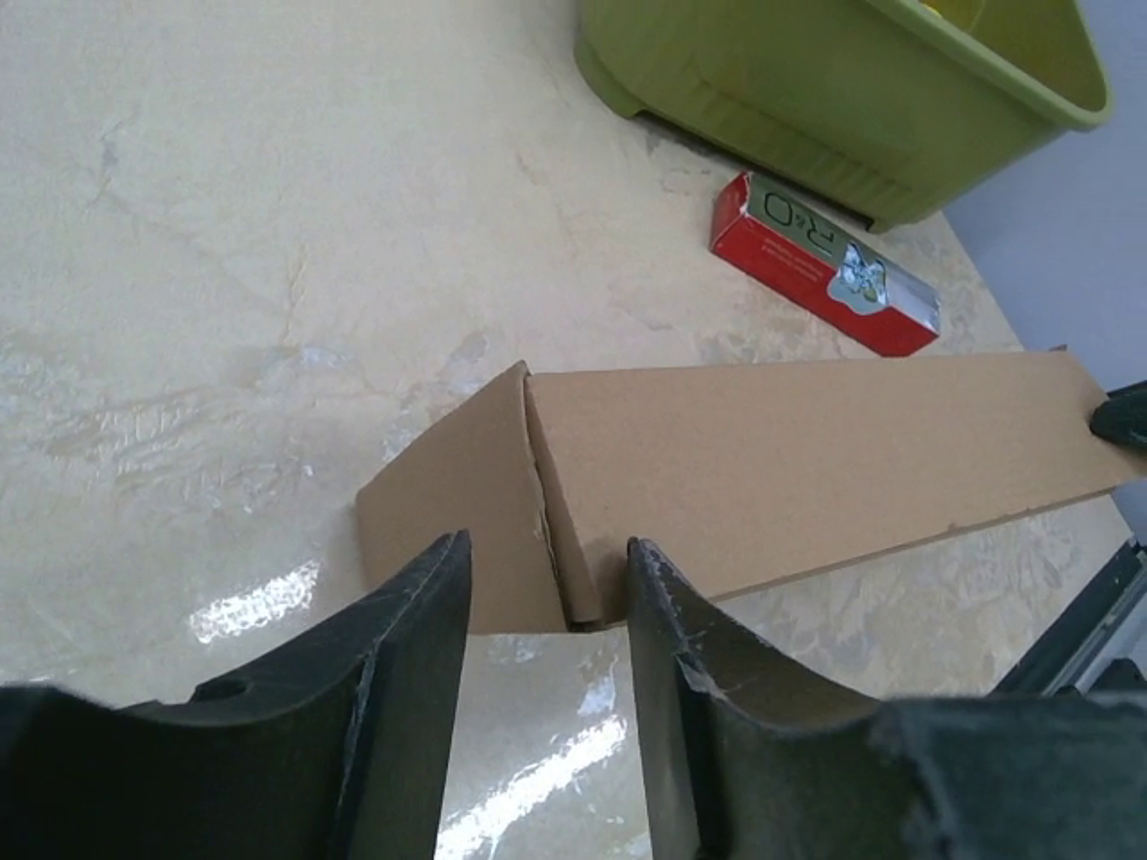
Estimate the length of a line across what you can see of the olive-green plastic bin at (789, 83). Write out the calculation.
Actual size ~ 33.1 cm
Edge pixels: (620, 115), (1108, 115)
Size in the image = 1108 - 620 = 488 px
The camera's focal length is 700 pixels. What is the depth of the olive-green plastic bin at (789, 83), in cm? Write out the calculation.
Depth = focal length * actual size / size in the image = 700 * 33.1 / 488 = 47.5 cm
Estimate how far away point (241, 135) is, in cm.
35.7
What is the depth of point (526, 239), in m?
0.421
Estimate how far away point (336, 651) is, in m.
0.085
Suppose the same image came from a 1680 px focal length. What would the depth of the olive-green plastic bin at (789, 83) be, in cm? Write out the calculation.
Depth = focal length * actual size / size in the image = 1680 * 33.1 / 488 = 114.0 cm
